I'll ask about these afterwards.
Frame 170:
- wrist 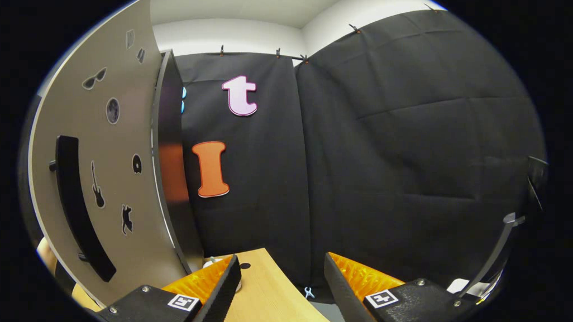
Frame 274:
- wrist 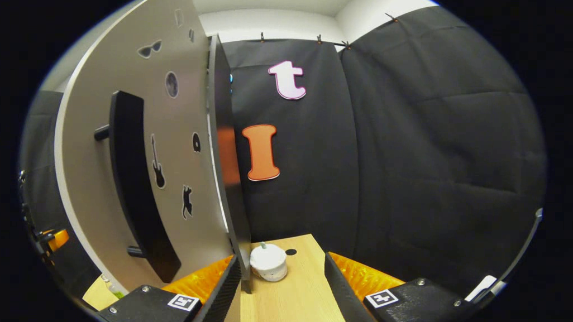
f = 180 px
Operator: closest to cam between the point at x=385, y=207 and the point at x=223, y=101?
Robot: The point at x=223, y=101
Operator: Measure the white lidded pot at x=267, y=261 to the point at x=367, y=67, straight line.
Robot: 1211 mm
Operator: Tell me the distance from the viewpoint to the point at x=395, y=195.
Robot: 770 mm
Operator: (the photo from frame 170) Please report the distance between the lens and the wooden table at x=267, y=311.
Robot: 406 mm
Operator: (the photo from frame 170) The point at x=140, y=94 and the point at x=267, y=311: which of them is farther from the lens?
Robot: The point at x=267, y=311
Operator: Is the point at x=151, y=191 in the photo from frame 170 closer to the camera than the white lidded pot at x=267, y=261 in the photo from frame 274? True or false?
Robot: True
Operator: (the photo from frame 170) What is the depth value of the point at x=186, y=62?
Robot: 837 mm
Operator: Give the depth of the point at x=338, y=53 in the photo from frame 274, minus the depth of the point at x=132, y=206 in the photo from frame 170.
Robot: 811 mm
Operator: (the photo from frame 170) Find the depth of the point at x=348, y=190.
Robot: 848 mm
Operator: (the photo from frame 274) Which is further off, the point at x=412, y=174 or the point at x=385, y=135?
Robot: The point at x=385, y=135
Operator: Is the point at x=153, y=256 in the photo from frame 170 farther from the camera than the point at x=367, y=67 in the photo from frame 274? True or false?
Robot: False
